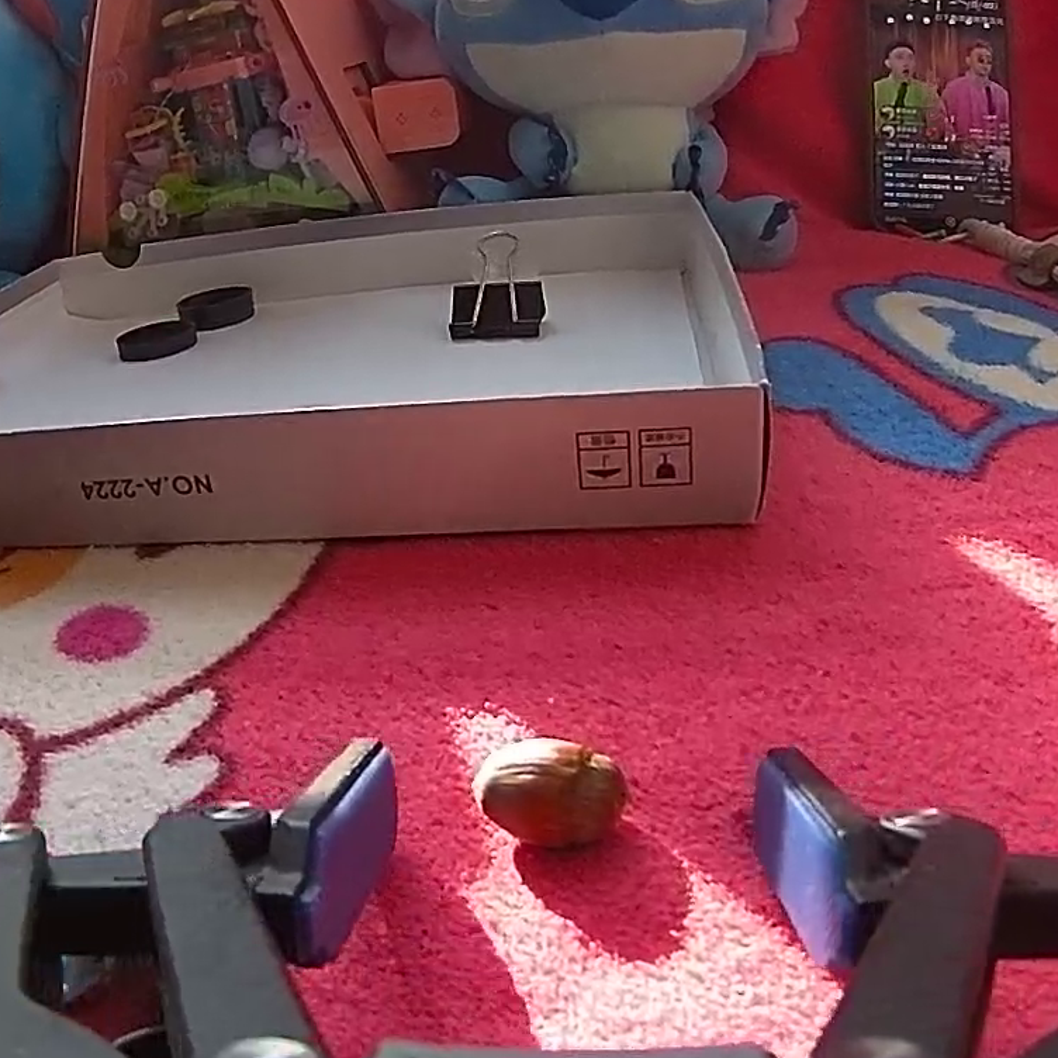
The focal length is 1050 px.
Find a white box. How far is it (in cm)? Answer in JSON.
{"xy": [317, 419], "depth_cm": 23.7}
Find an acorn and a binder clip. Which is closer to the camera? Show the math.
Acorn: at (559, 794), depth ≈ 15.8 cm
Binder clip: at (497, 304), depth ≈ 38.3 cm
Depths: 15.8 < 38.3
Closer: acorn
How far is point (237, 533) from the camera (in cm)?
25.2
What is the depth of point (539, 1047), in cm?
13.1
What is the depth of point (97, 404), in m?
0.348
